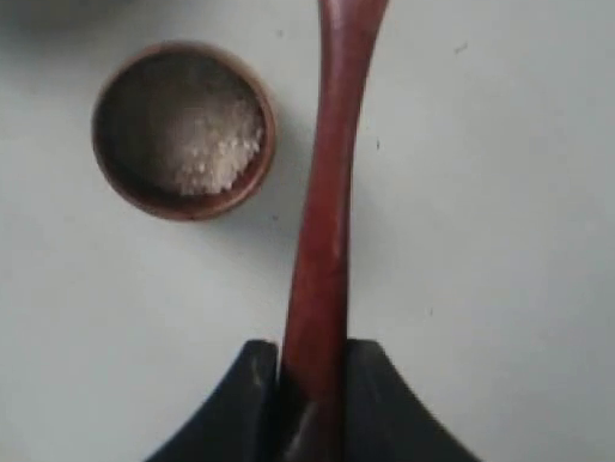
| farthest of the surface at x=425, y=347 and the surface at x=354, y=135 | surface at x=425, y=347 |
| further back: the surface at x=208, y=423 or the surface at x=425, y=116 | surface at x=425, y=116 |
| the surface at x=338, y=280 z distance from camera (centimetres) | 10.8 |
| lens-to-surface at x=56, y=273 distance (centimetres) | 29.3 |
| camera depth of the surface at x=505, y=269 (centimetres) | 33.9 |
